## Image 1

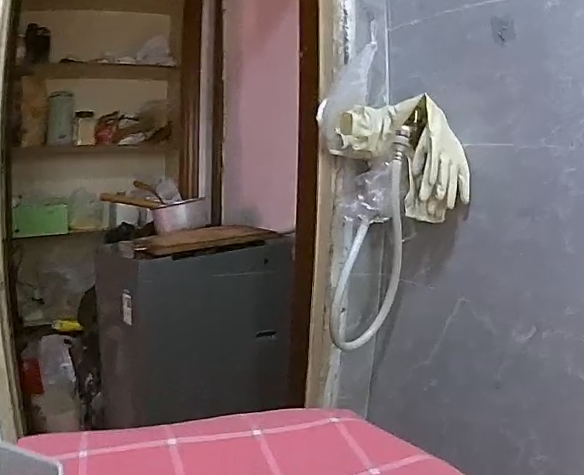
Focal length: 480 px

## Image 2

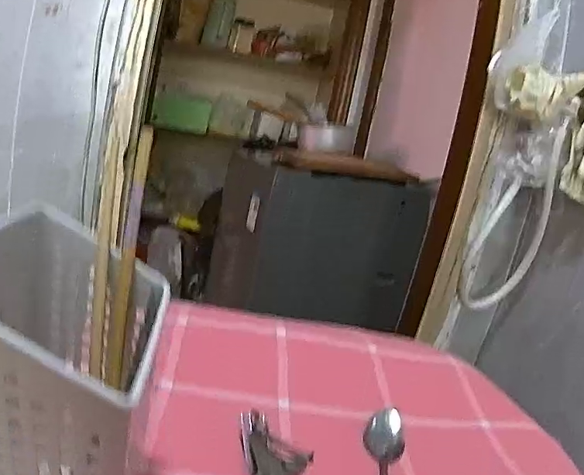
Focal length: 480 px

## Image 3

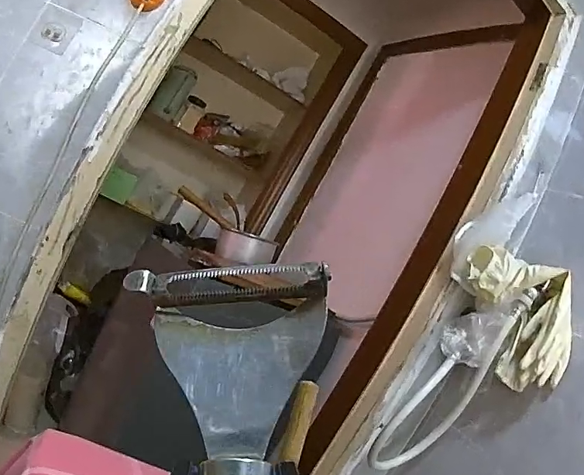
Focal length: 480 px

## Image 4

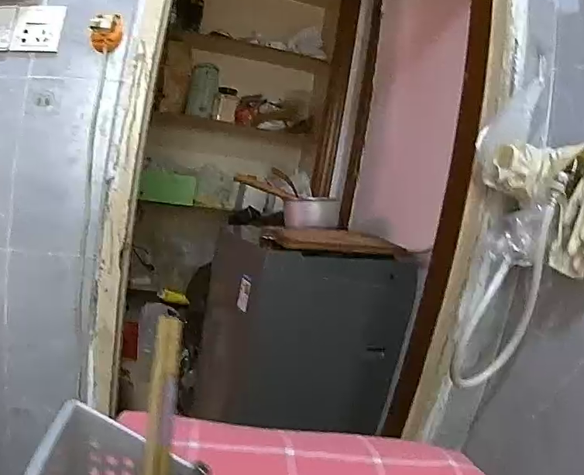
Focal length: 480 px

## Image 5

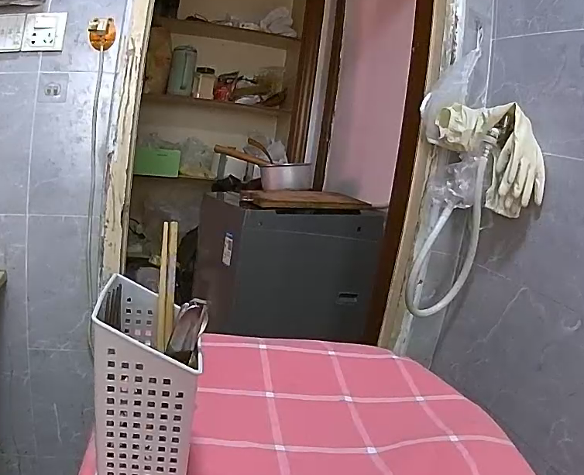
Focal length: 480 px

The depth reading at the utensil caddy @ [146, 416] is 0.30 metres.
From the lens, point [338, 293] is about 1.56 metres away.
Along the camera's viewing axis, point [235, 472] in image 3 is 0.10 metres out.
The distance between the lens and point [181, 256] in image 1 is 1.28 metres.
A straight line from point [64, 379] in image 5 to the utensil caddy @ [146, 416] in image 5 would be 0.78 metres long.
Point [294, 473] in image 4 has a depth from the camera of 0.44 metres.
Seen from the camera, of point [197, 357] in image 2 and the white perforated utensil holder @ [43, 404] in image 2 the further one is point [197, 357] in image 2.
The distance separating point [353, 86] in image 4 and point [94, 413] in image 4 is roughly 2.05 metres.
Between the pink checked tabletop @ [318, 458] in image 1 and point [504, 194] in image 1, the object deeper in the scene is point [504, 194] in image 1.
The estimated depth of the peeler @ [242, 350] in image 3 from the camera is 0.14 metres.
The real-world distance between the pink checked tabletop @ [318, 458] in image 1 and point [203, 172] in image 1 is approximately 1.76 metres.
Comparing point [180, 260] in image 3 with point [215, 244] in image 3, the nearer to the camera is point [180, 260] in image 3.
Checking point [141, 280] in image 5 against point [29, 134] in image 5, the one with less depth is point [29, 134] in image 5.
